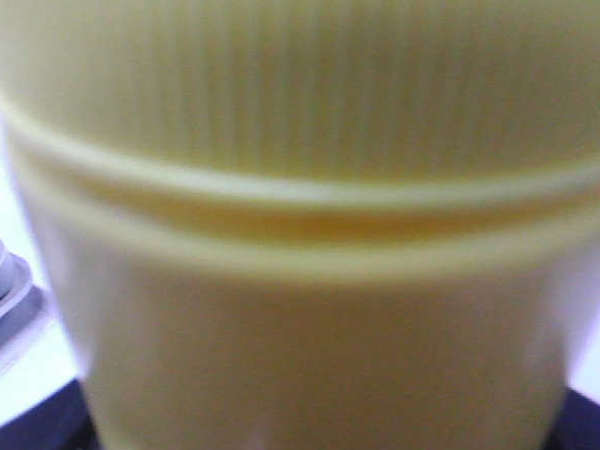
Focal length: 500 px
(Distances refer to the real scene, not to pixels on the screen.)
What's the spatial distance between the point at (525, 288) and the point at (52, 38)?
18.0 cm.
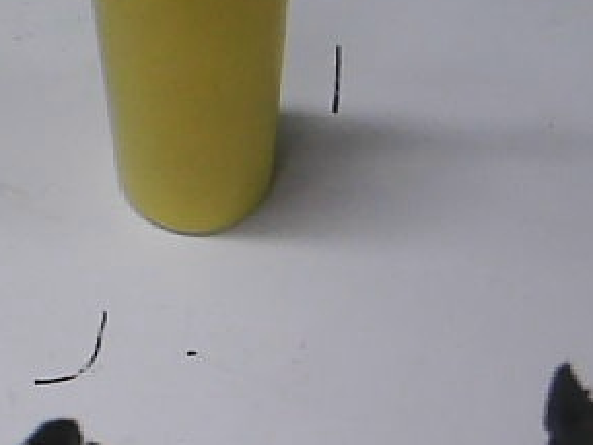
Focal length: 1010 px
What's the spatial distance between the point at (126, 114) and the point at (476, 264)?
15.3 cm.
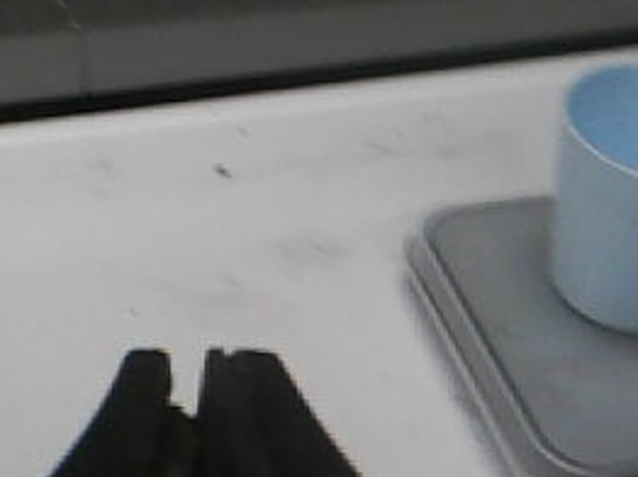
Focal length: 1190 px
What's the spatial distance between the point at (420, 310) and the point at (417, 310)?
0.1 cm.
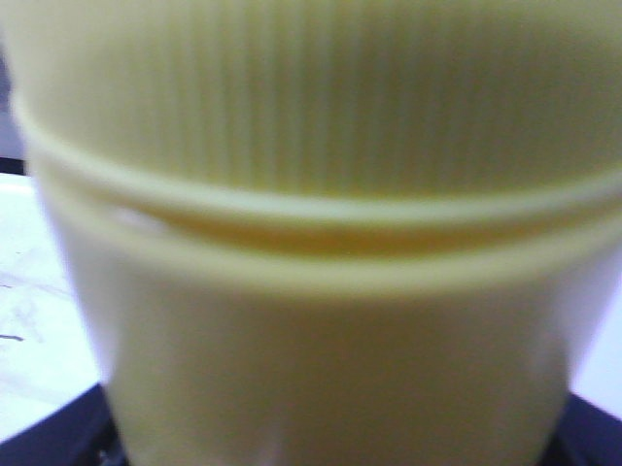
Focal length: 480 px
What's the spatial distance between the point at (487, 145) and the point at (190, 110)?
9.2 cm.
